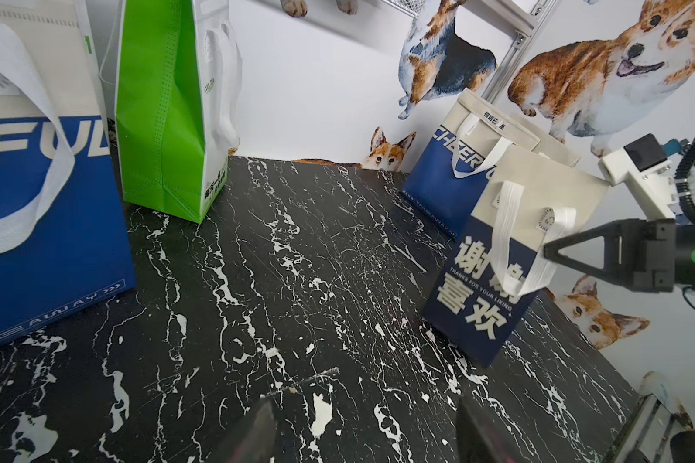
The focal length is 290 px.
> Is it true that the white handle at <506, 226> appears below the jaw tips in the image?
no
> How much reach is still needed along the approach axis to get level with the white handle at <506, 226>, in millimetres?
277
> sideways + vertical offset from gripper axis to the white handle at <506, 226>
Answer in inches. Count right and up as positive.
(+6.9, -2.2)
